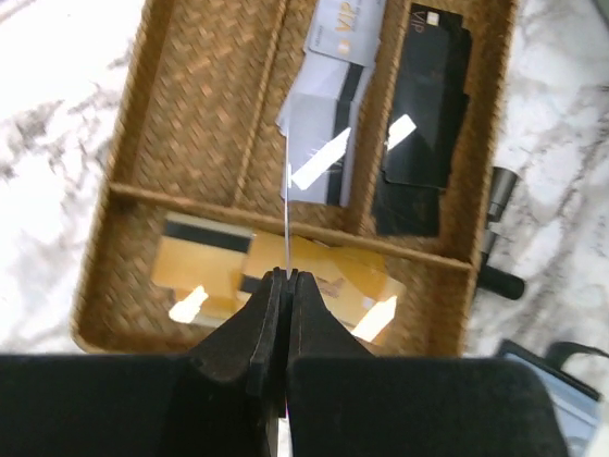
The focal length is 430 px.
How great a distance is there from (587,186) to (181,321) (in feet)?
1.210

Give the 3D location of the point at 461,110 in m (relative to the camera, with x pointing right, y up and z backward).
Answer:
(0.132, 0.099, -0.356)

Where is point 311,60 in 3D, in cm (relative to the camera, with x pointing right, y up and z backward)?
(0.6, 13.5, -34.2)

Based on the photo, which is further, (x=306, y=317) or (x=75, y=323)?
(x=75, y=323)

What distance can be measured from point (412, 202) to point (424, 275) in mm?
61

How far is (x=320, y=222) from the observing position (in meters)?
0.340

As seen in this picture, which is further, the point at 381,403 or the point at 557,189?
the point at 557,189

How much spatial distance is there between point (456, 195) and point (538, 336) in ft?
0.478

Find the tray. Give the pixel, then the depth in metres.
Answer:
(134, 124), 0.294 metres

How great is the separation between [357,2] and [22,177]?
29.4 cm

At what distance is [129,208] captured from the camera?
1.040 ft

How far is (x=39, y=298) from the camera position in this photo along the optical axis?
1.014 ft

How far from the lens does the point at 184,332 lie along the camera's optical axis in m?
0.317

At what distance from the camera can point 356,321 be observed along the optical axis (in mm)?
332

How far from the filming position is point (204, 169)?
1.082 feet

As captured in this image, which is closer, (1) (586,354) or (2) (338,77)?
(2) (338,77)

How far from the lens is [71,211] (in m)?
0.316

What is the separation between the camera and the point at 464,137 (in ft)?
1.146
